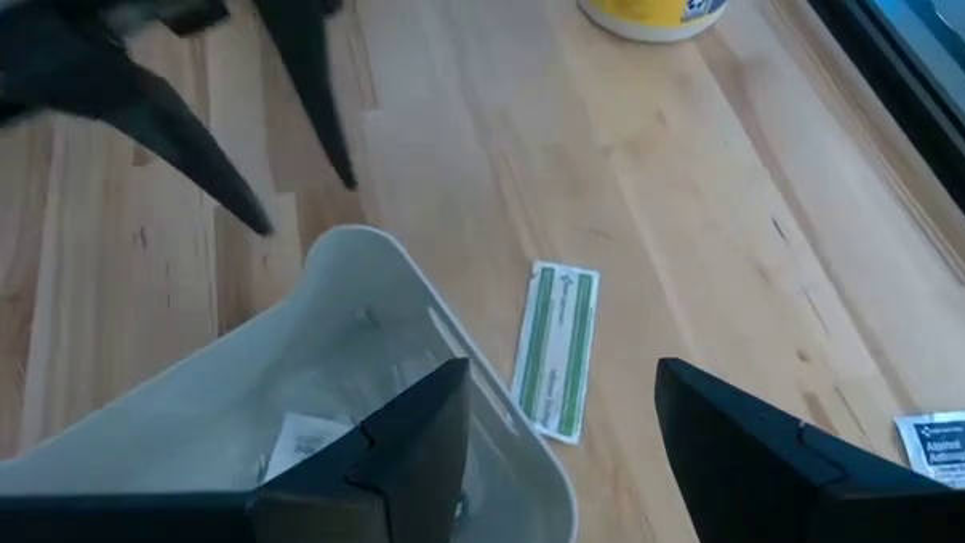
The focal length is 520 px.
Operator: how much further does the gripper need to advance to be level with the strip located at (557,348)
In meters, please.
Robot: I'd say 0.134 meters.
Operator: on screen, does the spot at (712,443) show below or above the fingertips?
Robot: In the photo, the spot at (712,443) is below the fingertips.
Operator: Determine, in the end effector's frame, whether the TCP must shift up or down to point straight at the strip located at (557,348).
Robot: In gripper coordinates, the vertical direction toward the strip located at (557,348) is down.
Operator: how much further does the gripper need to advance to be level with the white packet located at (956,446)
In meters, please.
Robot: I'd say 0.102 meters.
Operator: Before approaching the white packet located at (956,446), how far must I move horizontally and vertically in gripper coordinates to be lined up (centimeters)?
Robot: It's 19.1 centimeters to the right and 9.6 centimeters down.
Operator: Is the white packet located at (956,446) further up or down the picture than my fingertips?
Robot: In the picture, the white packet located at (956,446) appears further down.
